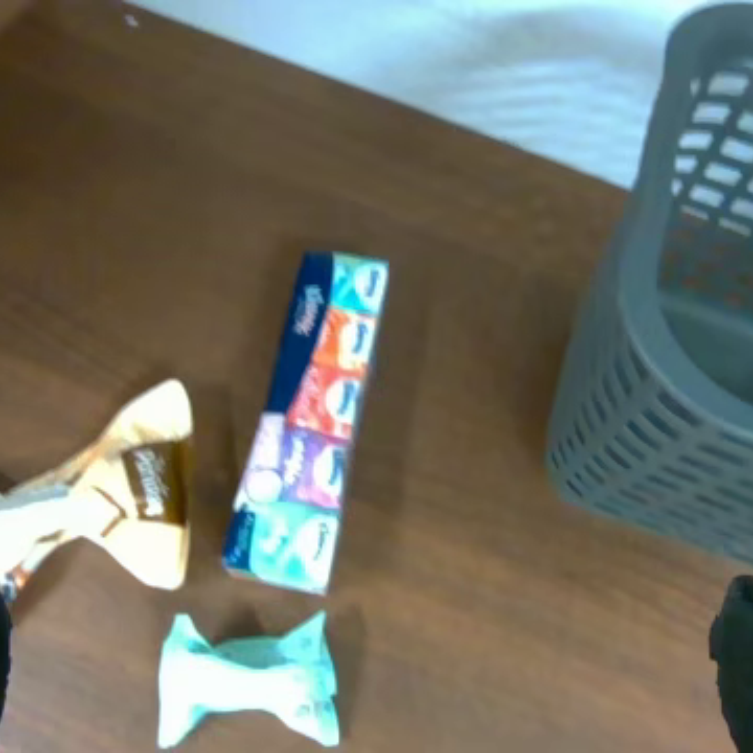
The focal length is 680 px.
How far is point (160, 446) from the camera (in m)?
0.51
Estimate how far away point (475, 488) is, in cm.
55.4
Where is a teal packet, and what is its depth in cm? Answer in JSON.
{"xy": [270, 676], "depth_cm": 43.1}
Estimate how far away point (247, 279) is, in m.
0.61
